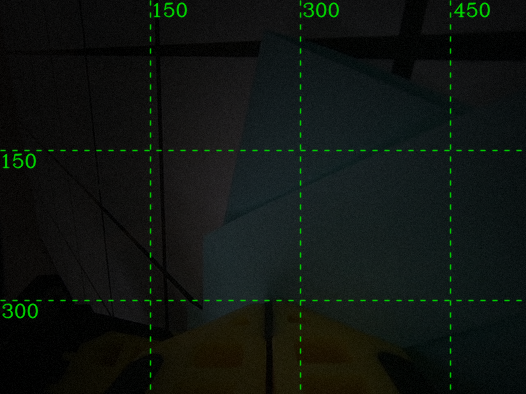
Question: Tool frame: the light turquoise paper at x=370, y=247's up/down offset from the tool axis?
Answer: 35 mm up

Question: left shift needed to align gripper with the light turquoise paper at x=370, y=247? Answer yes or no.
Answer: No

